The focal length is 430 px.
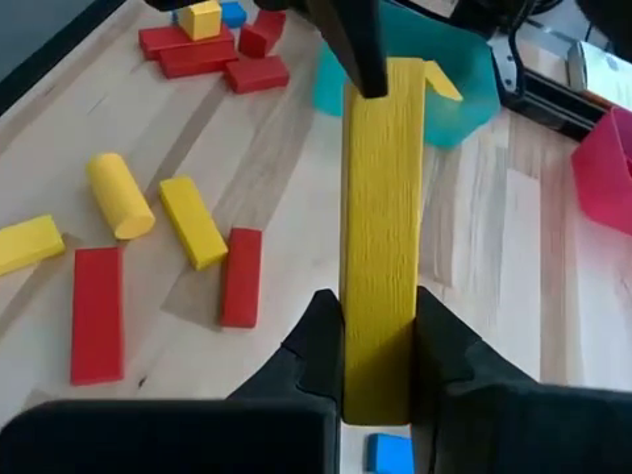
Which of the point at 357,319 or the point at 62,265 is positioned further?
the point at 62,265

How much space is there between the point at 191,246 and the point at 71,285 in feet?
0.274

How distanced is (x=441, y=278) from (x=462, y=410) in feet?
1.114

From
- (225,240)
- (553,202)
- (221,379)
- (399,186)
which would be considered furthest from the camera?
(553,202)

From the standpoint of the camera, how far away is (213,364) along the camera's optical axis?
11.45 inches

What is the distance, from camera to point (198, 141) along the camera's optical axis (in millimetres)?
378

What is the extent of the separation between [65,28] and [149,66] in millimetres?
83

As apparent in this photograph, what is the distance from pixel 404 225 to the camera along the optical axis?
0.084 m

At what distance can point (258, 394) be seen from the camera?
2.33 inches

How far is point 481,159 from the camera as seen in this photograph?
1.571 feet

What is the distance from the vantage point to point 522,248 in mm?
429

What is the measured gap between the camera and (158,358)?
0.282m

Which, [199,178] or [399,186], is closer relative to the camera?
[399,186]

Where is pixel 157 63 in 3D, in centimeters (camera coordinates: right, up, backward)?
(-15.3, 16.7, -40.9)

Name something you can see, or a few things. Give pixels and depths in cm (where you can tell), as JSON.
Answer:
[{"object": "green tray", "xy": [453, 90]}, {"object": "block", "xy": [382, 237], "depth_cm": 8.4}]

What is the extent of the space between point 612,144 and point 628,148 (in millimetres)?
95

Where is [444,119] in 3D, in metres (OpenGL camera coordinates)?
(0.130, 0.119, -0.434)

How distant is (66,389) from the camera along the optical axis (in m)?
0.258
